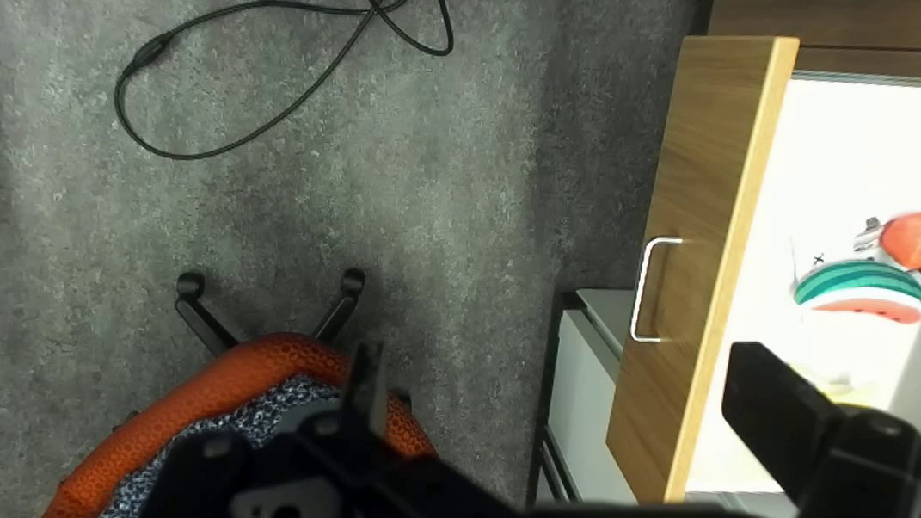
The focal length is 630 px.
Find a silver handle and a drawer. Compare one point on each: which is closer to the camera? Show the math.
Silver handle: at (657, 240), depth ≈ 58.3 cm
Drawer: at (733, 70), depth ≈ 50.0 cm
Compare the depths: 50.0 < 58.3
Closer: drawer
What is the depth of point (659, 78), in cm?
128.7
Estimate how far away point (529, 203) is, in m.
1.388
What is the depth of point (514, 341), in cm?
153.3
